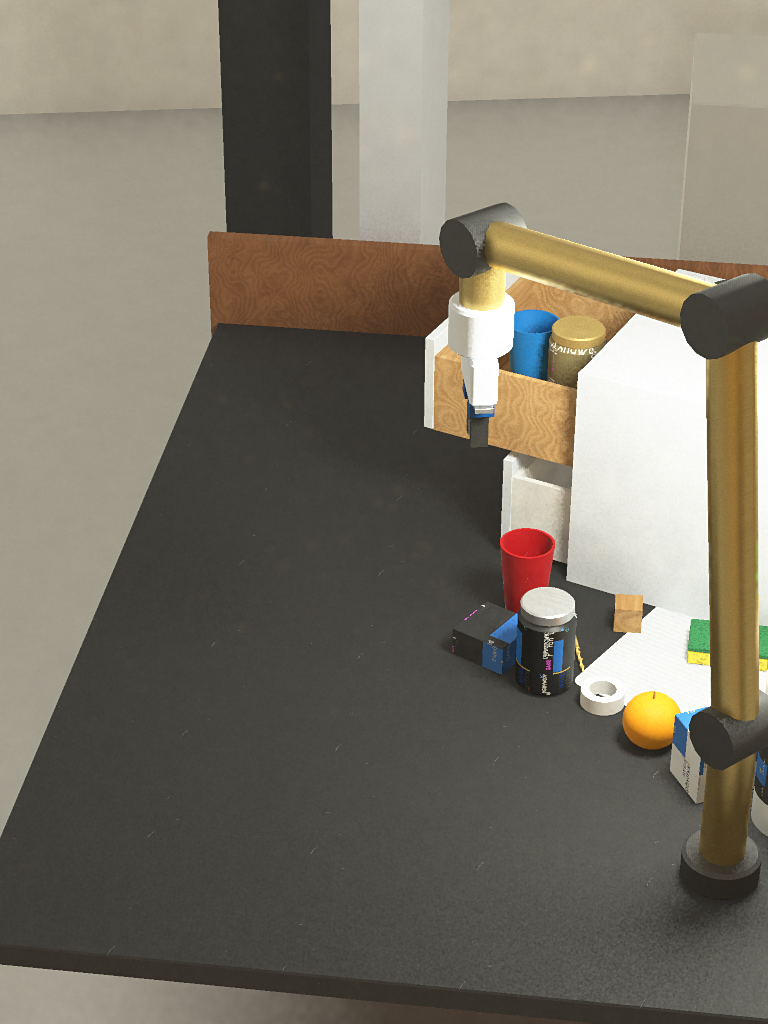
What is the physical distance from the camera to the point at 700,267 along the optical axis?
327.4 centimetres

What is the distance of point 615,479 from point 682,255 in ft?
6.51

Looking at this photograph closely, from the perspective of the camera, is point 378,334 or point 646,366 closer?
point 646,366

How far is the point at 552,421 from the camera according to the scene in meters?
2.76

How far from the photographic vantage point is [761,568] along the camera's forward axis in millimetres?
2690

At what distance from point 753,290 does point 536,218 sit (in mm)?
3234

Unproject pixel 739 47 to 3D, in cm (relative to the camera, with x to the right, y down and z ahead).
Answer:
(74.1, -96.8, 470.3)

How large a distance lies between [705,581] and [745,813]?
487 millimetres

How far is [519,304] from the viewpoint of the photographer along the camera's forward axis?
9.788ft

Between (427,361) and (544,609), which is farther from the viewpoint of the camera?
(427,361)

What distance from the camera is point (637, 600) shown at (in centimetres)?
274.6

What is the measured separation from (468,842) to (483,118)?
3.61m

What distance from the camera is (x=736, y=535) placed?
2148mm

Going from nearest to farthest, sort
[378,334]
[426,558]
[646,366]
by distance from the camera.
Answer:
[646,366] → [426,558] → [378,334]

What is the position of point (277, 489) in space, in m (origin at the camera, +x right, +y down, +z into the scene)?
(-0.143, -0.030, 3.024)

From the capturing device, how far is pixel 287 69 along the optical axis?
4024 mm

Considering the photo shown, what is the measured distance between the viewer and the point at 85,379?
4.59 m
